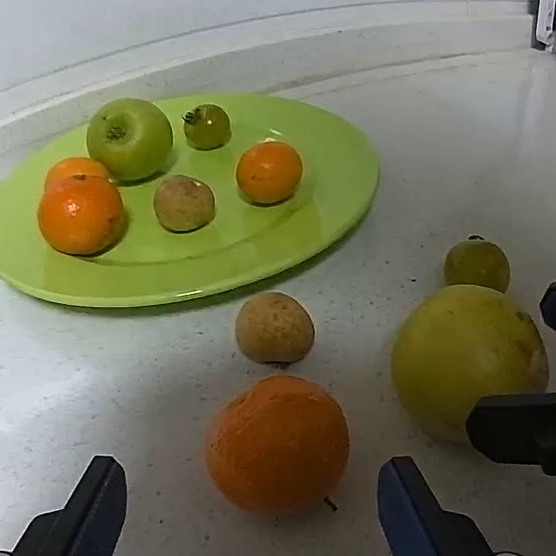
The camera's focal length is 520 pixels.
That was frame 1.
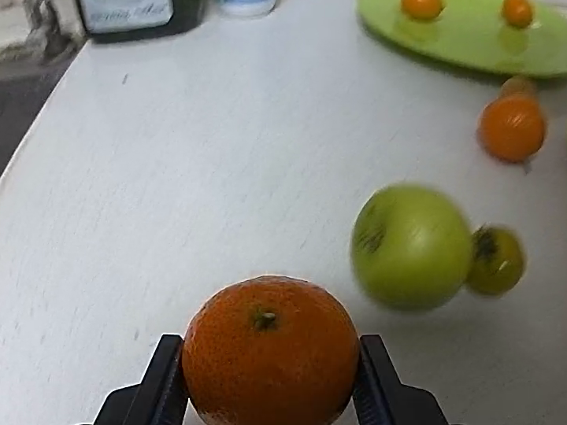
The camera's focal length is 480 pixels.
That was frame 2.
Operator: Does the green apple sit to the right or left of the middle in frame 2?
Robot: right
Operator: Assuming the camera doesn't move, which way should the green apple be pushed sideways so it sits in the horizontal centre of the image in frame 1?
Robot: right
